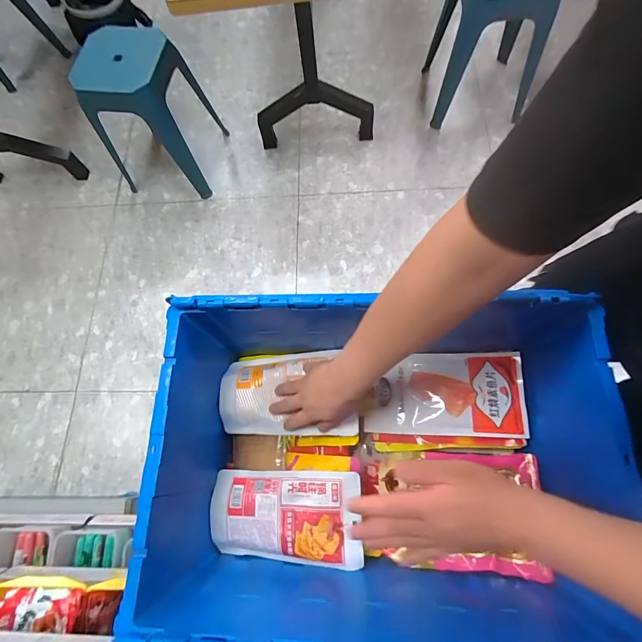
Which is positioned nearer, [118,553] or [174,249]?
[118,553]

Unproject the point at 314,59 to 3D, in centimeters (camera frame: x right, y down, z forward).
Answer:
(-2.4, -89.1, 123.3)

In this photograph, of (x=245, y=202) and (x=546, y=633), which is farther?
(x=245, y=202)

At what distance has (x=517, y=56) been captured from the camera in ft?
4.59

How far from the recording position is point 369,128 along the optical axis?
4.668 feet

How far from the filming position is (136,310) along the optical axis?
1335 millimetres

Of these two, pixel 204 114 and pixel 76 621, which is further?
pixel 204 114

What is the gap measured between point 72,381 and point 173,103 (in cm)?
119.5

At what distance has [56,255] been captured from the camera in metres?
1.36

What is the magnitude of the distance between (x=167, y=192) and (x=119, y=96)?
353 millimetres

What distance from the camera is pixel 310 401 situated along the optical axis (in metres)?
0.53

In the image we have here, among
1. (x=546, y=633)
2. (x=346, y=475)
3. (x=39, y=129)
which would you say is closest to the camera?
(x=546, y=633)

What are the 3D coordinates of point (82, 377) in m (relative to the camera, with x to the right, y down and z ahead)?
(-0.844, 0.201, 1.280)

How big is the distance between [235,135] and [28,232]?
887mm

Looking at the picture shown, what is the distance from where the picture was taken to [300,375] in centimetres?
63.5

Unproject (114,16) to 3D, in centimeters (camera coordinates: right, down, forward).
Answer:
(-86.7, -127.8, 151.8)

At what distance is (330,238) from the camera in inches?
54.04

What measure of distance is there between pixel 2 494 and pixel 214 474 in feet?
3.41

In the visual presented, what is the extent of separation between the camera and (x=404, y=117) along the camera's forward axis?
1474 mm

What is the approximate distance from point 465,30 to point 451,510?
147.0 centimetres

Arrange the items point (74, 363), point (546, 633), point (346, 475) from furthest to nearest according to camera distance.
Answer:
1. point (74, 363)
2. point (346, 475)
3. point (546, 633)

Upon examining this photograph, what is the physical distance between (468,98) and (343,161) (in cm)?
53.8

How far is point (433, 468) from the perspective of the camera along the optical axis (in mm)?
376
